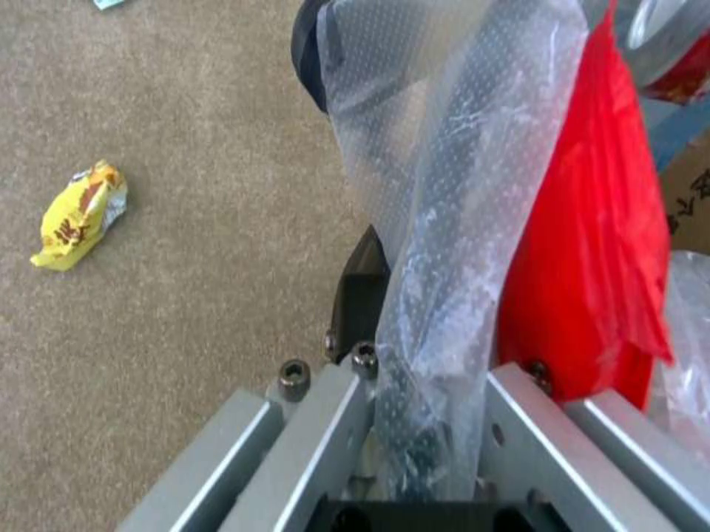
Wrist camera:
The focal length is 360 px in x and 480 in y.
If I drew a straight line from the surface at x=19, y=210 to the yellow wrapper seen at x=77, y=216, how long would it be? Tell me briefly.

Roughly 7.2 cm in a straight line.

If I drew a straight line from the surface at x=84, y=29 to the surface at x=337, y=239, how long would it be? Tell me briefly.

Roughly 39.1 cm in a straight line.

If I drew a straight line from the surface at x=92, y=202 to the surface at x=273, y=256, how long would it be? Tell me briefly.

Roughly 18.1 cm in a straight line.

